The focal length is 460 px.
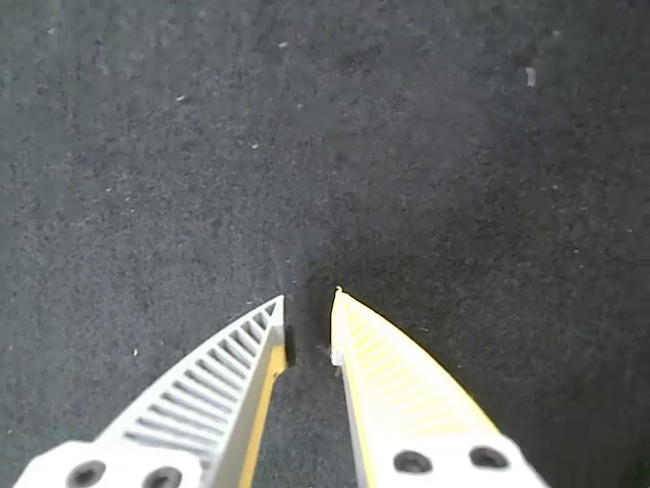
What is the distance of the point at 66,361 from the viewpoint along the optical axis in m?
0.14

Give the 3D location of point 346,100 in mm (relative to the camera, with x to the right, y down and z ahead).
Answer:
(9, -37, 124)

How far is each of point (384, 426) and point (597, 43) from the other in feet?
0.35

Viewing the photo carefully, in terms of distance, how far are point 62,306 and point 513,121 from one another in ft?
0.45

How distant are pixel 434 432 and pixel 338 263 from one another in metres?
0.06

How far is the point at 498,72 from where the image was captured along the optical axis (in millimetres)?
119

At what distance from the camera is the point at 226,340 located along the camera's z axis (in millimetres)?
106

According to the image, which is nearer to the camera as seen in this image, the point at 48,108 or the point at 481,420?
the point at 481,420

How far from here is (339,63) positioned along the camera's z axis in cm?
12.3

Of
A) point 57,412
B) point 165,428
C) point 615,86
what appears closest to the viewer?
point 165,428

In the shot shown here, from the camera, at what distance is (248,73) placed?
0.414ft

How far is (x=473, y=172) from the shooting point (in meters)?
0.12

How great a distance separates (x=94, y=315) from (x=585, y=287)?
0.452ft

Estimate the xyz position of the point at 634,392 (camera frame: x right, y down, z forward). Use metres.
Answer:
(0.086, 0.041, 0.124)

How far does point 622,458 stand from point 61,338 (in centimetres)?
16.4

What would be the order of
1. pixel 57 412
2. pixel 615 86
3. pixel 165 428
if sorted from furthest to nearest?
1. pixel 57 412
2. pixel 615 86
3. pixel 165 428

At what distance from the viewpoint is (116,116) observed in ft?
0.43

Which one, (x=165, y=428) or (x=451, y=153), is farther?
(x=451, y=153)

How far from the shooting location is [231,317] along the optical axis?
0.13 meters

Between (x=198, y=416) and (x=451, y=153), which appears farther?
(x=451, y=153)

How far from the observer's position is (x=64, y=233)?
0.14 meters

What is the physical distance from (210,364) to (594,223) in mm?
102

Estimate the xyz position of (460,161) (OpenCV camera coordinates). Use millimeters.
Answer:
(39, -20, 123)
